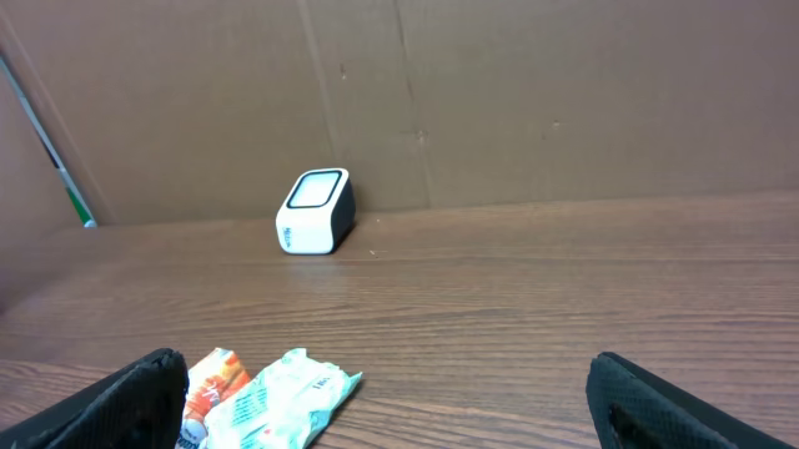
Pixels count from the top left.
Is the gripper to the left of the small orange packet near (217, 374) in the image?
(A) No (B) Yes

(A) No

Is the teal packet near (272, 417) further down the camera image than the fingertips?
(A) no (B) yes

(B) yes

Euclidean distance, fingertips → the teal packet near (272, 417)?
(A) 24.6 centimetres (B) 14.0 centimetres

(A) 24.6 centimetres

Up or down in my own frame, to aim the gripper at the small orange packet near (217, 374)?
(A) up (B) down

(B) down

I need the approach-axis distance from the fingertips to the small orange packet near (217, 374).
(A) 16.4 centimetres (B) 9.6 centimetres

(A) 16.4 centimetres

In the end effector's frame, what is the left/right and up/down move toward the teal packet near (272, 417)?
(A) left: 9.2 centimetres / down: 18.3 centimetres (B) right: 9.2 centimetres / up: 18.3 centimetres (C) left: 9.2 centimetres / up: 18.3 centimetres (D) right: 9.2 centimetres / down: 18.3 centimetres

(A) left: 9.2 centimetres / down: 18.3 centimetres

